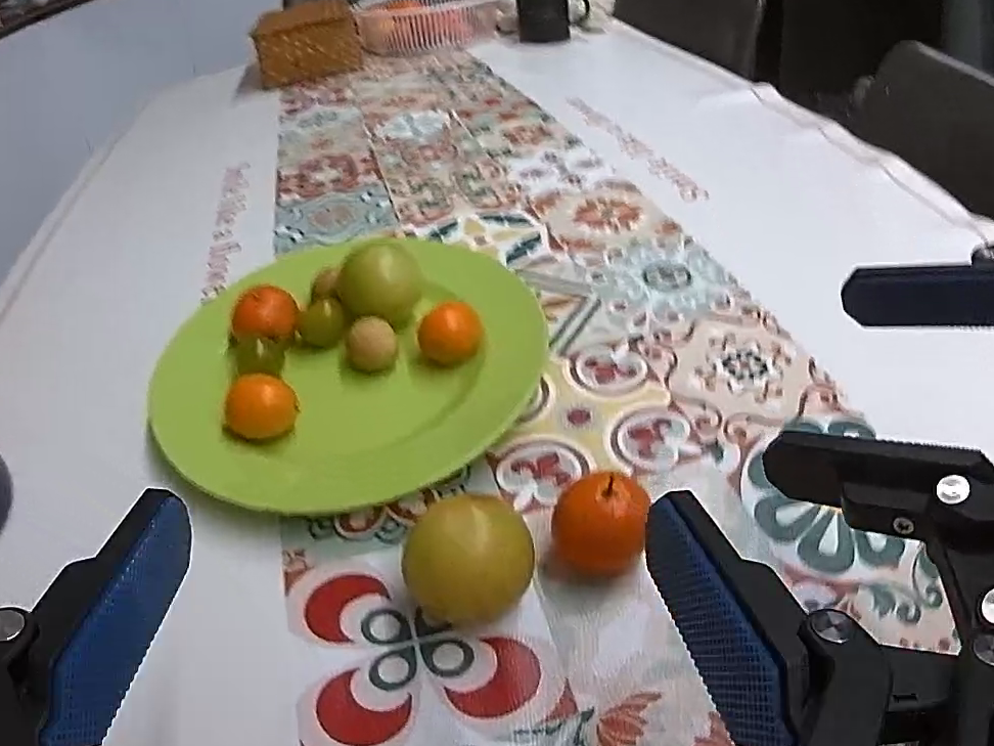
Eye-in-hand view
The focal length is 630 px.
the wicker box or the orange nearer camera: the orange
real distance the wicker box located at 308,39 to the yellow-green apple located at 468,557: 34 inches
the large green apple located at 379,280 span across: 2 inches
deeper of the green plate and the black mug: the black mug
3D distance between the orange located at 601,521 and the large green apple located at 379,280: 7 inches
